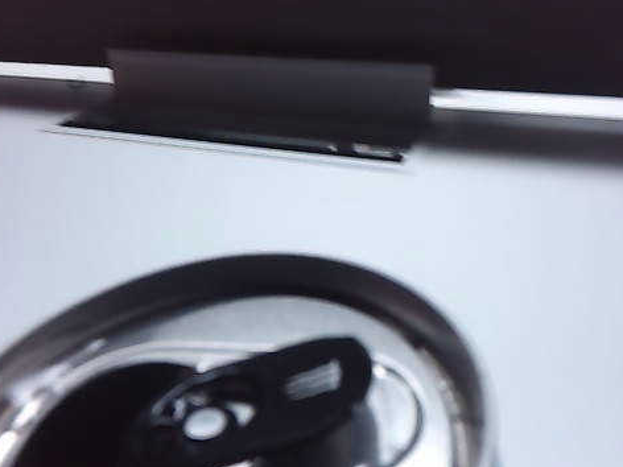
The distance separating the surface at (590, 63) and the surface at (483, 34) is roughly 91 millimeters.
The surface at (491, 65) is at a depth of 522 millimeters.
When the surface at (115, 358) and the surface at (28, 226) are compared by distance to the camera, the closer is the surface at (115, 358).
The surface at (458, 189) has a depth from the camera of 435 millimeters.
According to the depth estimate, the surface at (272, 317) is 325 millimeters from the camera.
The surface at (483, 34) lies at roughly 512 millimeters from the camera.
